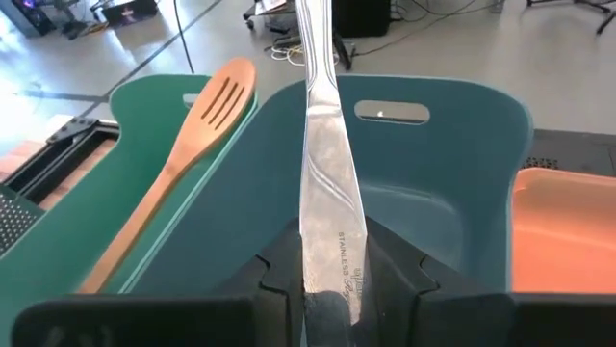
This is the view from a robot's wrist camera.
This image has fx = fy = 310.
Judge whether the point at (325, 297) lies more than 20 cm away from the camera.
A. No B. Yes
A. No

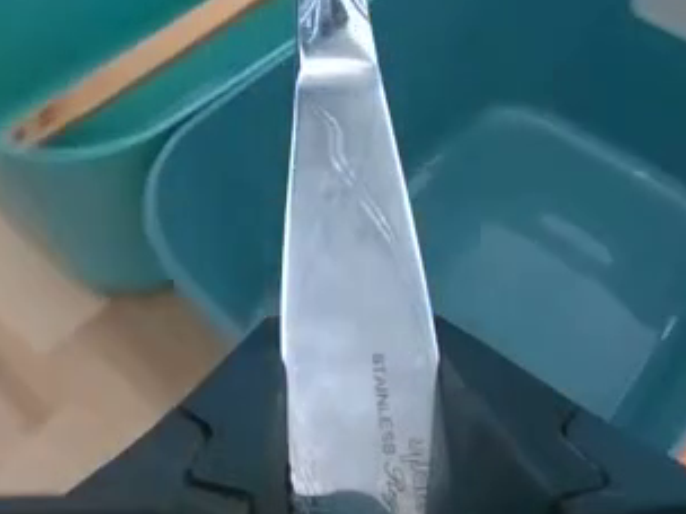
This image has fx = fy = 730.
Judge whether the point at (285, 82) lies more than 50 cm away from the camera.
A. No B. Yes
A. No

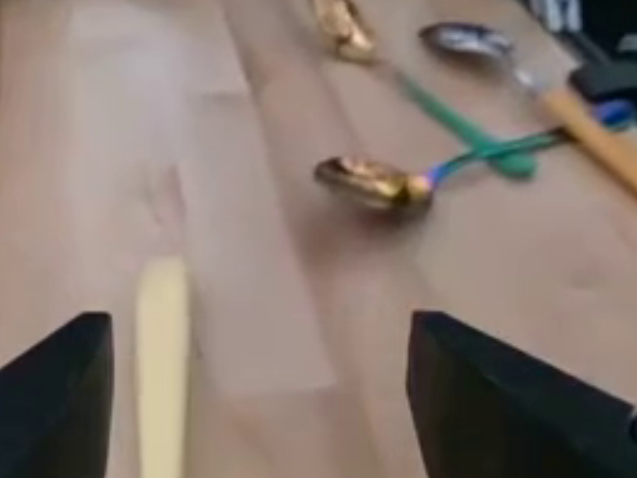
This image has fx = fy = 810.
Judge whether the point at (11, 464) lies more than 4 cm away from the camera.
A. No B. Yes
B. Yes

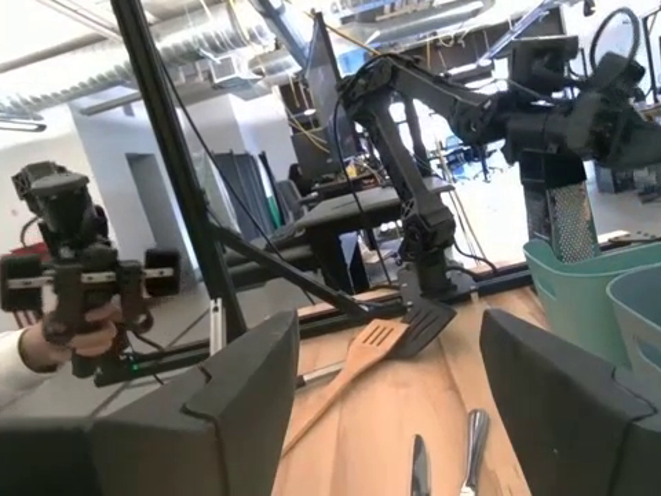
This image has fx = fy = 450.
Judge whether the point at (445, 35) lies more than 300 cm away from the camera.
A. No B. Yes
B. Yes

